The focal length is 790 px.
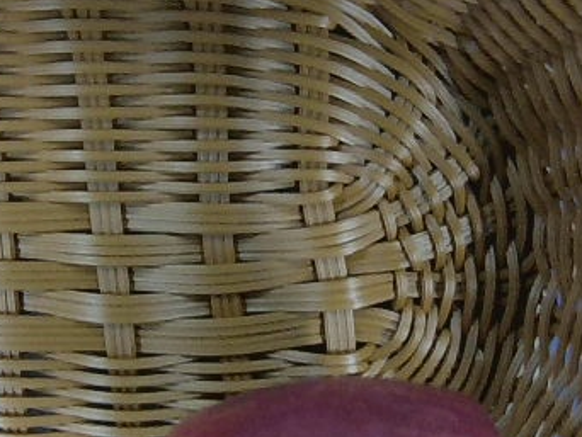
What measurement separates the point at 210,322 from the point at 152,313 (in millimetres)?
17

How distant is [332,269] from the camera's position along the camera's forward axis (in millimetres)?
225

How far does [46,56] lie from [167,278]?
6.9 cm

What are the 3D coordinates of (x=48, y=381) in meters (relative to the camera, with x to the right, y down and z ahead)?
(-0.071, 0.048, 0.230)

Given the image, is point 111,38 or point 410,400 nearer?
point 410,400

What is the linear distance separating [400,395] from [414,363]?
8.7 cm

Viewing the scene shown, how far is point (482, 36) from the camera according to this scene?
20.1cm

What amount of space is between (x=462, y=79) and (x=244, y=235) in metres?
0.074

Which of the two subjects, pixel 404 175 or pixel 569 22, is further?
pixel 404 175

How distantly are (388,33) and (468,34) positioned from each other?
23 millimetres

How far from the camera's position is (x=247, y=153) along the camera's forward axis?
0.724ft

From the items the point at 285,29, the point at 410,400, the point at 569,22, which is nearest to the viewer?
the point at 410,400

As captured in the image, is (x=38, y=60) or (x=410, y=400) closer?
(x=410, y=400)

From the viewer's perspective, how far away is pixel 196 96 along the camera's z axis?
21.5 centimetres

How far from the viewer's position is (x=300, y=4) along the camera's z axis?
0.698ft

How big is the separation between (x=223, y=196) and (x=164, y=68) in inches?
1.51

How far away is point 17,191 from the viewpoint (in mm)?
220

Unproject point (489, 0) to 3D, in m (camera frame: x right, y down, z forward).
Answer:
(0.047, -0.051, 0.189)

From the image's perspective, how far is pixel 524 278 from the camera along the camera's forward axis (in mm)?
226

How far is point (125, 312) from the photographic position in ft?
0.740

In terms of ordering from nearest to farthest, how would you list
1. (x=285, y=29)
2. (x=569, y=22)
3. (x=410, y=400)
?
(x=410, y=400), (x=569, y=22), (x=285, y=29)

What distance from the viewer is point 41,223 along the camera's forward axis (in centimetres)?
22.2

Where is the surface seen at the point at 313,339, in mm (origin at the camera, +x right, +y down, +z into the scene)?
(7, 35, 229)
